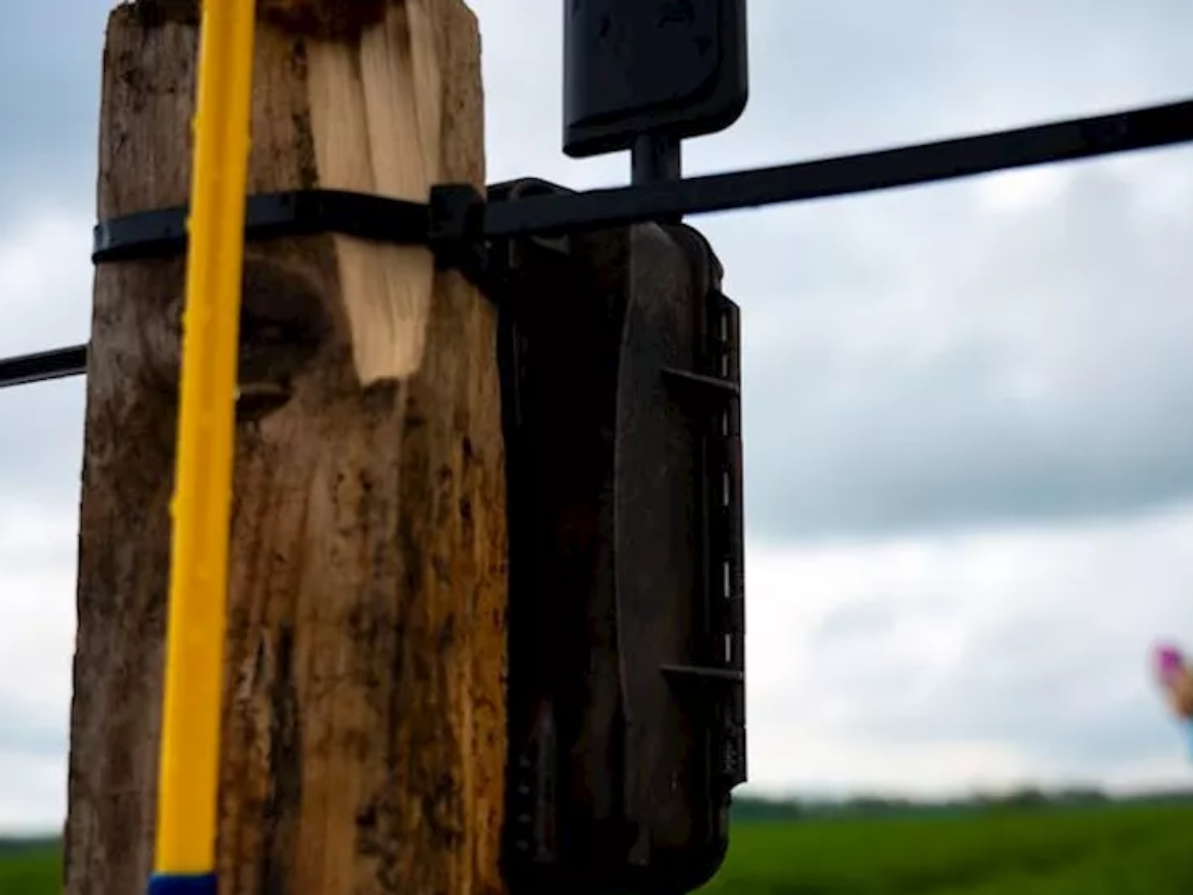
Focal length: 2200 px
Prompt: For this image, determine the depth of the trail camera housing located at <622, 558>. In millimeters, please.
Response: 428 mm

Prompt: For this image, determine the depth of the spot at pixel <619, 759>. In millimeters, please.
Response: 426 mm

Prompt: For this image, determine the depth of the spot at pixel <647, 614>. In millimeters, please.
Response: 431 mm

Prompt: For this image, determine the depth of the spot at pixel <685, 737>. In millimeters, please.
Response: 434 mm

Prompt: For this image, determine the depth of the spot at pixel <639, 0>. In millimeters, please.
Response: 442 mm

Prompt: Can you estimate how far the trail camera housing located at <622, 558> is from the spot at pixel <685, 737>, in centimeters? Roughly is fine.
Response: 4 cm

